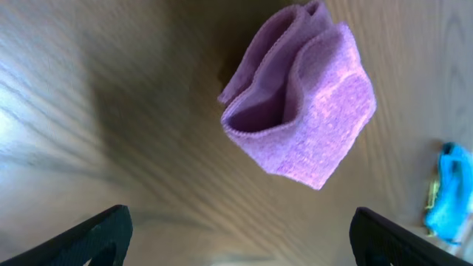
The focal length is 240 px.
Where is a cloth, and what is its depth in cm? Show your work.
Pixel: (296, 96)
Endpoints: (256, 161), (346, 26)
Apparent span = √((346 - 256)² + (161 - 26)²) = 162 px
Real span ≈ 10.5 cm
Distance = focal length · real span / apparent span = 240 · 10.5 / 162 = 15.6 cm
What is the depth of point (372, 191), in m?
0.391
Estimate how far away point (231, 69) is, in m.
0.186
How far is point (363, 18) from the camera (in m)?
0.249
